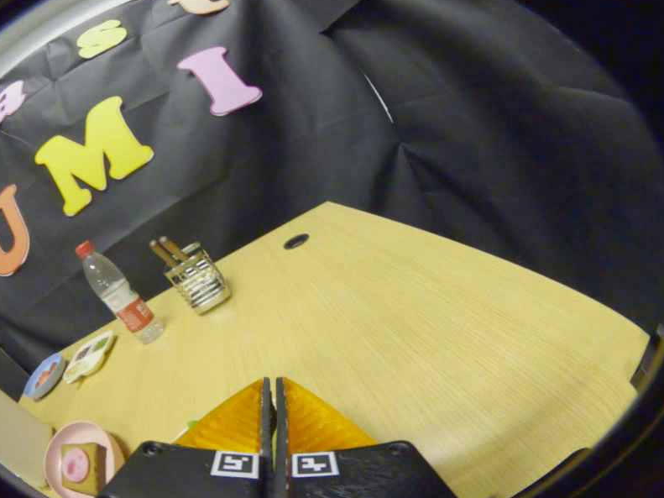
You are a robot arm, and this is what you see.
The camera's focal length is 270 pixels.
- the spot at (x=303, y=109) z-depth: 73.9 cm
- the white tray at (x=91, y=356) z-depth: 36.0 cm
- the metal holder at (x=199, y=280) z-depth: 41.1 cm
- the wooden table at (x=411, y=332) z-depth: 24.6 cm
